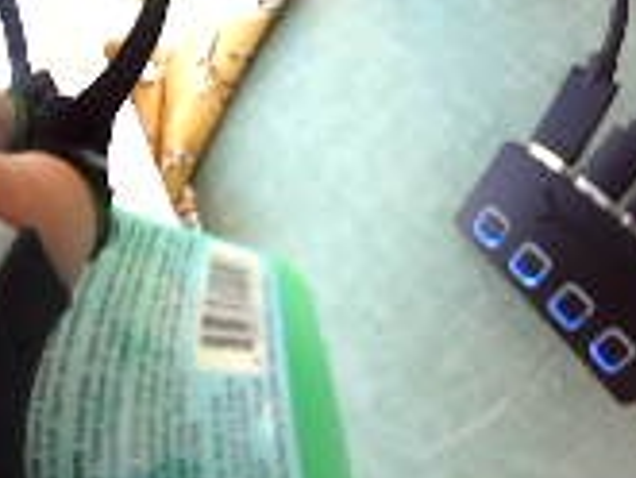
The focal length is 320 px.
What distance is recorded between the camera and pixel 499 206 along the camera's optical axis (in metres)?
0.095

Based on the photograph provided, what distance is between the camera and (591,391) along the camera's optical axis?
0.086 m

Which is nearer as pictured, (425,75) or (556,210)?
(556,210)

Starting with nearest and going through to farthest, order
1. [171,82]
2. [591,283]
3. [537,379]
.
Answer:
[591,283] < [537,379] < [171,82]

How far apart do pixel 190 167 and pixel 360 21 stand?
5.88 inches

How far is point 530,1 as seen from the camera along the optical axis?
0.335 feet

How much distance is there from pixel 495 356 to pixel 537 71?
126 mm

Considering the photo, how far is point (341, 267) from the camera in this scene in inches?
5.97

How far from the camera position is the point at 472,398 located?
0.114 m

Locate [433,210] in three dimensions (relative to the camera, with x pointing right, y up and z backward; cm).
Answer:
(4.9, 1.2, -12.9)

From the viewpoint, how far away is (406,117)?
13.7 centimetres

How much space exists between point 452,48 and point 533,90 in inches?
1.85

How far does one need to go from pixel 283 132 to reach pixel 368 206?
0.072m

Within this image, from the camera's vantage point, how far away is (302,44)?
0.589 ft

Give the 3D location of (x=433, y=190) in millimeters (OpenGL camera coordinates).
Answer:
(50, 20, -129)

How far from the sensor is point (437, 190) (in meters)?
0.128

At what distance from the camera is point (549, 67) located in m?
0.099

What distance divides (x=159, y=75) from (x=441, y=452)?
330mm

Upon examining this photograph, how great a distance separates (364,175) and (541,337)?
10.8 cm

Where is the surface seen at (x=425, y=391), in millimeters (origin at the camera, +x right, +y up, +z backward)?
(45, -69, -125)

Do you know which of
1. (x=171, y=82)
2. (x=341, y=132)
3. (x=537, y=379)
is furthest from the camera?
(x=171, y=82)

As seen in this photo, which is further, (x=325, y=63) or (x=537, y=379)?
(x=325, y=63)

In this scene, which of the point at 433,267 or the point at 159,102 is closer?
the point at 433,267
